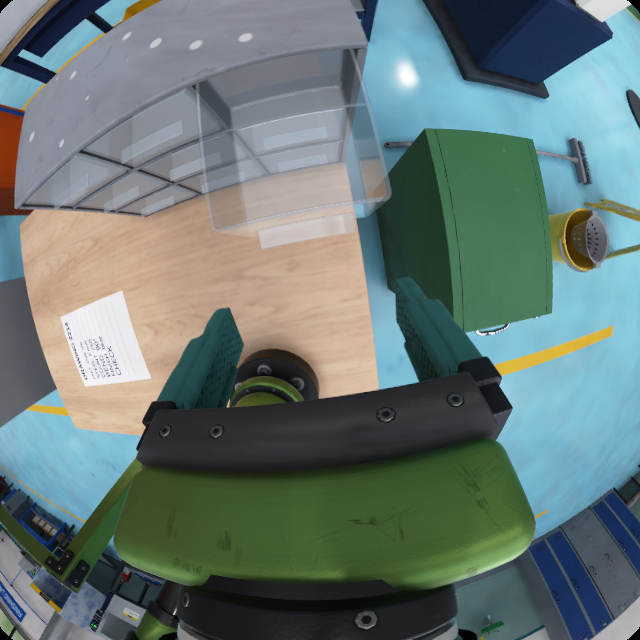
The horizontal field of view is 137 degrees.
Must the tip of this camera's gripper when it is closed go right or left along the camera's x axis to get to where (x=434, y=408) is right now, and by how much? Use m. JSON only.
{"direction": "right", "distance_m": 0.031}

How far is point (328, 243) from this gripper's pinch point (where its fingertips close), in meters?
0.313

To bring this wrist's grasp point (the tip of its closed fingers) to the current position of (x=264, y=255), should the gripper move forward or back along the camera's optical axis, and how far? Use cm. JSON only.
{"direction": "forward", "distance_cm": 29.4}

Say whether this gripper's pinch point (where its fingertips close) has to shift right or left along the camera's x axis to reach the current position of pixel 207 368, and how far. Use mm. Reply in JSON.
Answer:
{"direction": "left", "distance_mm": 45}

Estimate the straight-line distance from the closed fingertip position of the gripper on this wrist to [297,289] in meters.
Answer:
0.314

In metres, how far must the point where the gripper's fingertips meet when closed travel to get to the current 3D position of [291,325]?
0.328

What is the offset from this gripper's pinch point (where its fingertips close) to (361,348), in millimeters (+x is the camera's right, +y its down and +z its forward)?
(80, 56, 332)

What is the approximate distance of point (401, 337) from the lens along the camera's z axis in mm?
1124

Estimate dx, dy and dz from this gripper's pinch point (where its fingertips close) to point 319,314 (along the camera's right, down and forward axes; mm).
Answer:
(2, -6, 318)

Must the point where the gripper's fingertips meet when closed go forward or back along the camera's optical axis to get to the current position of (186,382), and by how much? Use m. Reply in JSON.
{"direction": "back", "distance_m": 0.057}

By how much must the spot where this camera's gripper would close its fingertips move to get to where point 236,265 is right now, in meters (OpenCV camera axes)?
(-0.145, -0.093, 0.300)

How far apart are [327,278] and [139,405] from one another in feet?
1.827

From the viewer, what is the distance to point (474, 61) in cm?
69.9

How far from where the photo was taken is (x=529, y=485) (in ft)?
4.652

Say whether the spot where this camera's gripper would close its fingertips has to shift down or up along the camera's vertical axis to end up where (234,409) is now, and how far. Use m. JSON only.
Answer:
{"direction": "down", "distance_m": 0.028}

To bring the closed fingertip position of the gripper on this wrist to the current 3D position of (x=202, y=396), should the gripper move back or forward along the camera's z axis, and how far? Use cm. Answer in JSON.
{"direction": "back", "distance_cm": 5.1}

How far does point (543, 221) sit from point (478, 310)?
0.262 m

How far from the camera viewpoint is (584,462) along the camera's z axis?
139.6 cm

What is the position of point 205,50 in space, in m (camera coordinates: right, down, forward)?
(-0.086, -0.202, 0.113)

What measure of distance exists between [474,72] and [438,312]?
149.1 cm
